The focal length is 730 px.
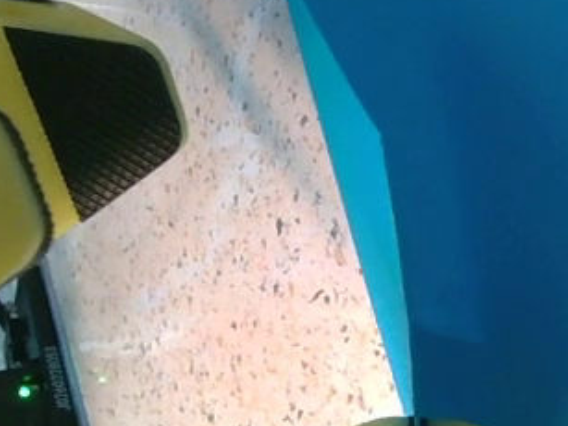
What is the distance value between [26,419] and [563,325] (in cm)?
34.8

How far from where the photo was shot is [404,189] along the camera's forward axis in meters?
0.132

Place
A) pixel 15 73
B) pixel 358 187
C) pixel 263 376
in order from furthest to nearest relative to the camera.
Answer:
pixel 263 376
pixel 358 187
pixel 15 73

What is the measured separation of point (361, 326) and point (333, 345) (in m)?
0.013

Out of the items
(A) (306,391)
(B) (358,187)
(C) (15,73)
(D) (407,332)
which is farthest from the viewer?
(A) (306,391)

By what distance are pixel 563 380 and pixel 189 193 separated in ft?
0.533

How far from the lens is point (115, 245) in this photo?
0.326m

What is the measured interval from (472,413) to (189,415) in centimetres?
14.4

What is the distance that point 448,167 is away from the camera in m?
0.124

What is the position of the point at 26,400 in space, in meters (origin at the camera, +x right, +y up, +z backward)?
(-0.129, -0.095, -0.399)

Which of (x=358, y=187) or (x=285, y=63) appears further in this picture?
(x=285, y=63)

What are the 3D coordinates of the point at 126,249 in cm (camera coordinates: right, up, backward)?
(-6.3, -1.4, -31.2)

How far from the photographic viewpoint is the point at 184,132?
111 millimetres

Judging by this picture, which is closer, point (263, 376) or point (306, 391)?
point (306, 391)

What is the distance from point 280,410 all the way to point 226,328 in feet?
0.125

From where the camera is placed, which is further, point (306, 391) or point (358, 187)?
point (306, 391)

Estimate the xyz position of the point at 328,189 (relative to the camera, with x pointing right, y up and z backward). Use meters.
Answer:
(0.010, 0.005, -0.167)

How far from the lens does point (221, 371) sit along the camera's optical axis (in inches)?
8.80

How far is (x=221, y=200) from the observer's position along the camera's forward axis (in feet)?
0.730

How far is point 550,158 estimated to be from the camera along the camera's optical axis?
0.344ft

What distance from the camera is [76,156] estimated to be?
4.35 inches

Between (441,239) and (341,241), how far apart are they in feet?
0.129

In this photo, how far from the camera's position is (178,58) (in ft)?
0.839
